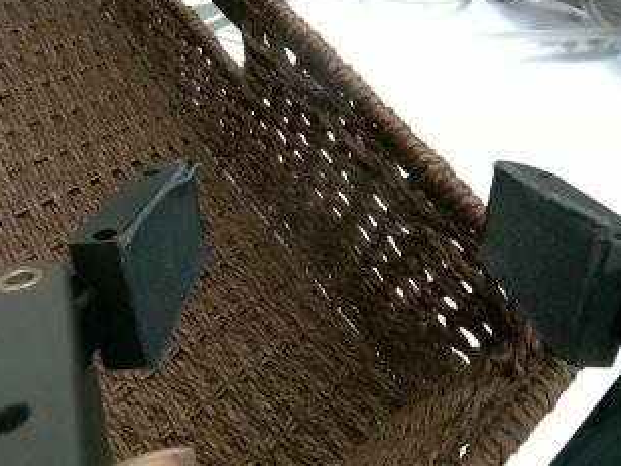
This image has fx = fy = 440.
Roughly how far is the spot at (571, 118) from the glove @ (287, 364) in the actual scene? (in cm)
no glove in this image
How far from the camera would you say the spot at (470, 136) is? (in cm)
29.8cm
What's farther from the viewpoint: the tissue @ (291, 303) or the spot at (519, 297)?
no tissue in this image
is the basket wall @ (365, 170) behind the spot at (184, 53) depth-wise
nope
